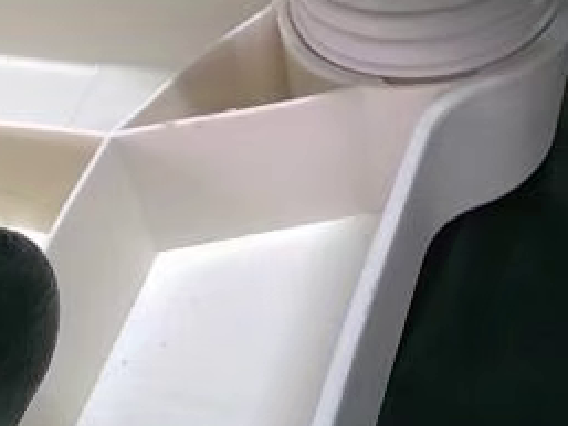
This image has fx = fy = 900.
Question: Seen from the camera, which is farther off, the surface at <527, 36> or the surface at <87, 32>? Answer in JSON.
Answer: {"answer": "surface at <87, 32>"}

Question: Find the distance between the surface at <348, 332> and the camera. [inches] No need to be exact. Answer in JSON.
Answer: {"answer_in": 5}

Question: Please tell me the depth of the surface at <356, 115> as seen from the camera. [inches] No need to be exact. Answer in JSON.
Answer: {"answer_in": 6}

